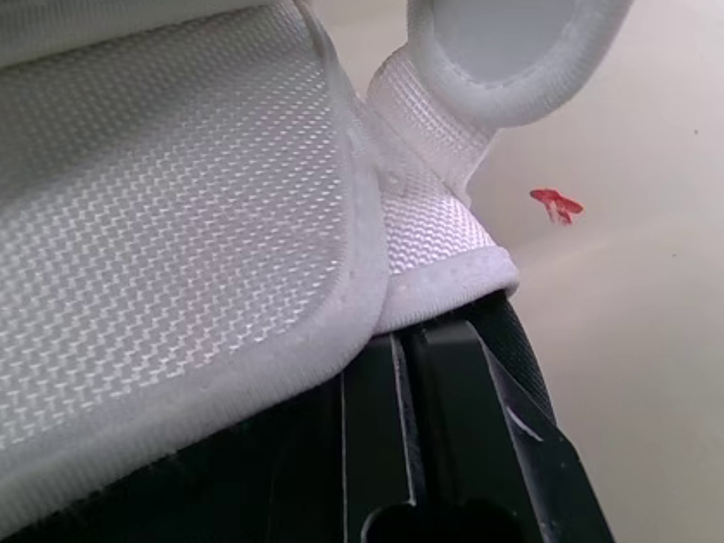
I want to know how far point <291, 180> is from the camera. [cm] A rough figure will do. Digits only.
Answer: 8
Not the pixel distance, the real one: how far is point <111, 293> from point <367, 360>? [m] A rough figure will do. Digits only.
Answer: 0.03
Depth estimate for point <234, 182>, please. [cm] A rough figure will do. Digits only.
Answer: 8
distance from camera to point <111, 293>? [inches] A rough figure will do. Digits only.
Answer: 3
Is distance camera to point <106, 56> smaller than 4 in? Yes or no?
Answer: Yes.
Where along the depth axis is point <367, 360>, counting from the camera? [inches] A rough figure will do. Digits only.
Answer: 3
